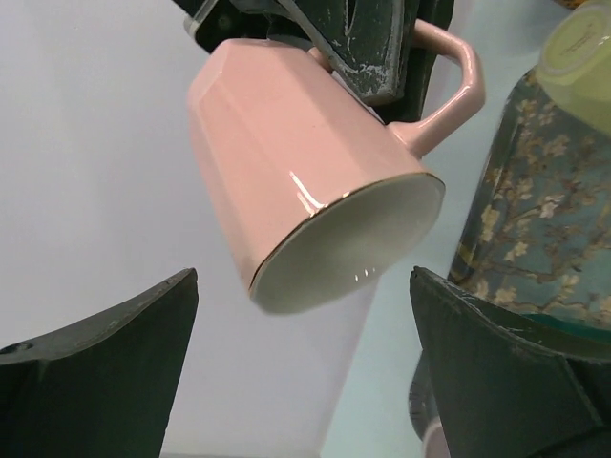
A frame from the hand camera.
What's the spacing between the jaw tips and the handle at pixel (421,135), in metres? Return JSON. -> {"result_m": 0.068}
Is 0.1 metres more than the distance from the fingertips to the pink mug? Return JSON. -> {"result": true}
